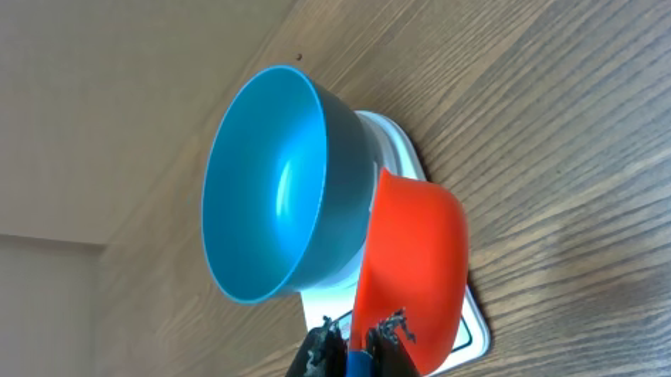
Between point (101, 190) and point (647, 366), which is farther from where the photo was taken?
point (101, 190)

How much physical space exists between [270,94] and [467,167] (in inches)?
6.31

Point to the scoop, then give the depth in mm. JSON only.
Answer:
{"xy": [414, 265], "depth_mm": 120}

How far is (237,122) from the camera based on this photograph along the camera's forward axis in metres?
0.384

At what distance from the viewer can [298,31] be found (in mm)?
523

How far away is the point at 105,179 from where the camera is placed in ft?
2.518

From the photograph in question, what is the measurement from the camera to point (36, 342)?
0.867 meters

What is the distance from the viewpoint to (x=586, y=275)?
0.796 feet

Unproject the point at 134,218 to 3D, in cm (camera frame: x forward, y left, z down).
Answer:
(87.0, 36.7, 5.6)

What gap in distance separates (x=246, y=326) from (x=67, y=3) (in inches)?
15.27

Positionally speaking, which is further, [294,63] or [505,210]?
[294,63]

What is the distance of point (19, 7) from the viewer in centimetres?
49.0

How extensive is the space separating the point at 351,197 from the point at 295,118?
4.93 inches

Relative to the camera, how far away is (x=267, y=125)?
0.390 metres

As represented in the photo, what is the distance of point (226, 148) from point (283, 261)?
106mm

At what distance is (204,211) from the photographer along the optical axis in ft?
1.271

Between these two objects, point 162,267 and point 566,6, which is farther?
point 162,267

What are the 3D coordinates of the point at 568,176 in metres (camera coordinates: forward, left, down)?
(0.259, -0.136, -0.007)

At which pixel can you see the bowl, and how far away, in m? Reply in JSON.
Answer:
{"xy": [274, 187], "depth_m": 0.410}
